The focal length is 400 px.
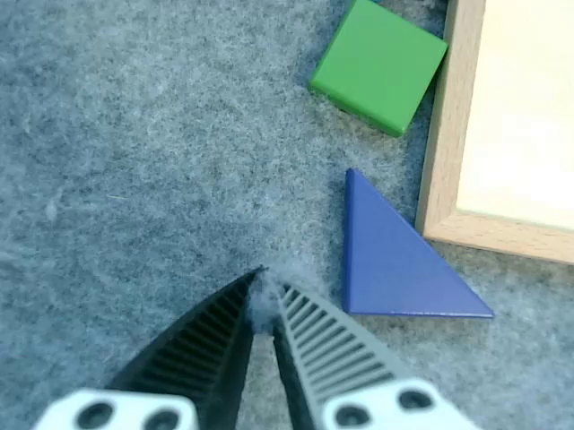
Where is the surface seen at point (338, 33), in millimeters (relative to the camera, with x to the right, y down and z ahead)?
(17, -58, 131)

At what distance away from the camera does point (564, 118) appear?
13.9cm

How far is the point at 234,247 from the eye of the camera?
0.441 feet

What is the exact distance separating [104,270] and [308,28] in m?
0.107

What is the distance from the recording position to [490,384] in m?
0.132

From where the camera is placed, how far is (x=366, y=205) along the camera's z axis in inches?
4.99

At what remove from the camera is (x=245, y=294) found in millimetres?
116

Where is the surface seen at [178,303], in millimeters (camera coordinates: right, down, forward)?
(-35, 29, 133)

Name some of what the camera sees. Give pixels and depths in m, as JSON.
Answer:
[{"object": "blue triangle", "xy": [390, 263], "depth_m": 0.125}]

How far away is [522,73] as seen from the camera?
140mm

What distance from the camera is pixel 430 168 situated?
13.1 cm

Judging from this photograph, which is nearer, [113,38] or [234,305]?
[234,305]

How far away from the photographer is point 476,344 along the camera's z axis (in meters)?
0.133

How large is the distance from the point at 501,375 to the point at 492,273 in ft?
0.109

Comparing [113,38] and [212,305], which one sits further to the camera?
[113,38]

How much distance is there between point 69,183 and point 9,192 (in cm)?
2.0

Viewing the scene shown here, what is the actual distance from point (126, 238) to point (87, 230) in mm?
13

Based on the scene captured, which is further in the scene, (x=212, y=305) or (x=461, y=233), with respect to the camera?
(x=461, y=233)
